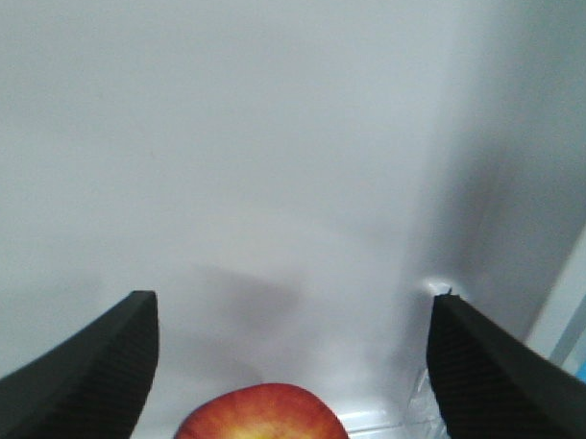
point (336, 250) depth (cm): 19.9
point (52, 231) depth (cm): 17.7
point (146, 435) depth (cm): 23.8
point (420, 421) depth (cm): 24.3
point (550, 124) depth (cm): 18.0
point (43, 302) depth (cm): 18.8
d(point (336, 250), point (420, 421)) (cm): 11.0
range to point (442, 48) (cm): 16.8
